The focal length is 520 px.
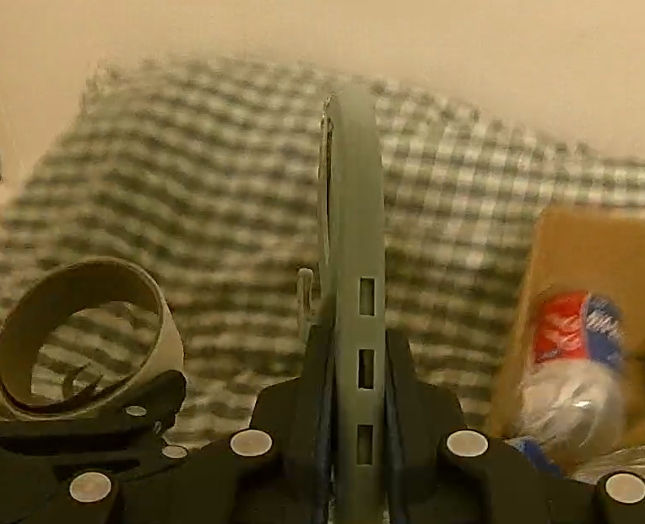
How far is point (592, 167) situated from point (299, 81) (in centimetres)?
23.6

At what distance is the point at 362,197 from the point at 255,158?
0.893 ft

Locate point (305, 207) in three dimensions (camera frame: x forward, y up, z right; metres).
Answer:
(0.361, 0.037, -0.012)

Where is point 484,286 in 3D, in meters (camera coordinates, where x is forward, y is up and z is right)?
(0.327, -0.017, 0.104)

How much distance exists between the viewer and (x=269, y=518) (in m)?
0.070

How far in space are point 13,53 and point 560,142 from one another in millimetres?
607

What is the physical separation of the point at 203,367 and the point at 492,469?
0.276 meters

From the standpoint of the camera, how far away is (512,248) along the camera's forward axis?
0.322 m

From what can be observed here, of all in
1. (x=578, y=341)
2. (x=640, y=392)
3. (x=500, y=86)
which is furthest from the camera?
(x=500, y=86)

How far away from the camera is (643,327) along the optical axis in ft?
0.879

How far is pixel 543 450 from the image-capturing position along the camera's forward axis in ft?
0.729

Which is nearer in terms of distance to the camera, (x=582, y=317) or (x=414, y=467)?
(x=414, y=467)

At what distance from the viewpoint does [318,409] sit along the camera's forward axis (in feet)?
0.292

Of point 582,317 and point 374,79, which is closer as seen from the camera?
point 582,317

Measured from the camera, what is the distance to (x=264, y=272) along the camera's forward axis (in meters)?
0.344

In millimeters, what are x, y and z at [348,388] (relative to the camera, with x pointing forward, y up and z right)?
(96, -24, 5)

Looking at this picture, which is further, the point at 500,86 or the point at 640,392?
the point at 500,86

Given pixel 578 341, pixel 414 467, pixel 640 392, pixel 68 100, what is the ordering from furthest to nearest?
pixel 68 100, pixel 640 392, pixel 578 341, pixel 414 467

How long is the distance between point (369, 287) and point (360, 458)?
33 mm

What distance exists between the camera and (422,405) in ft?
0.293

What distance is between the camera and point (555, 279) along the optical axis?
0.270m

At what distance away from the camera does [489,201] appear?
1.137ft

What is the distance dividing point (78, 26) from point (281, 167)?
31.1 cm
